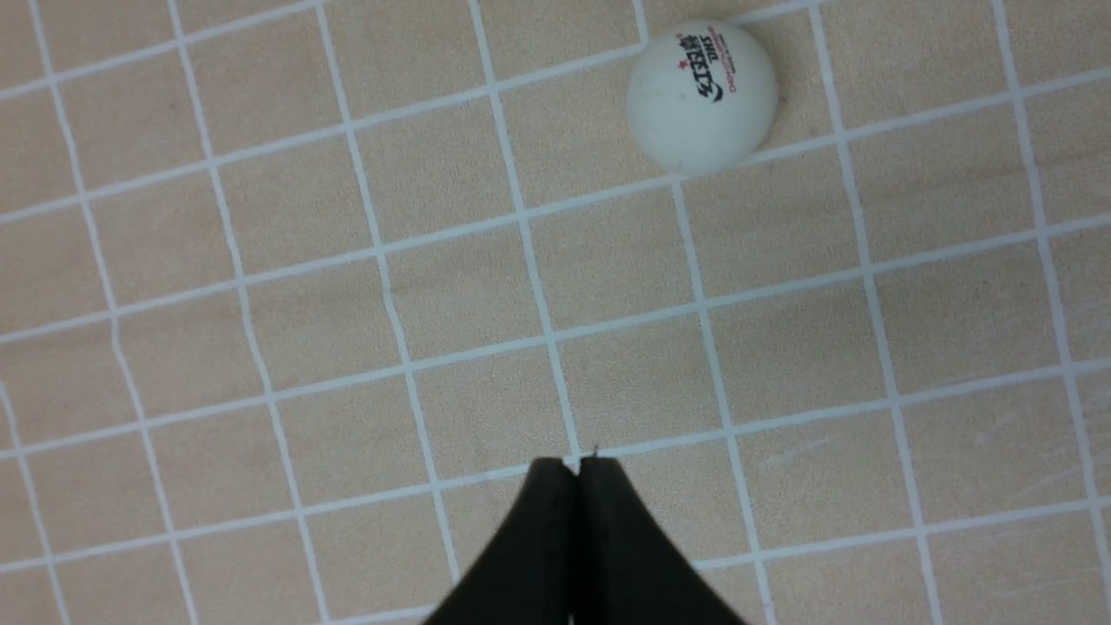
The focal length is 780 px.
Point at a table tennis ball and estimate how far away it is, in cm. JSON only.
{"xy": [704, 96], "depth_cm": 19.4}
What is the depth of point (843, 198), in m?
0.227
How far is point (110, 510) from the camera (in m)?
0.269
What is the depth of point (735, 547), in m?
0.241
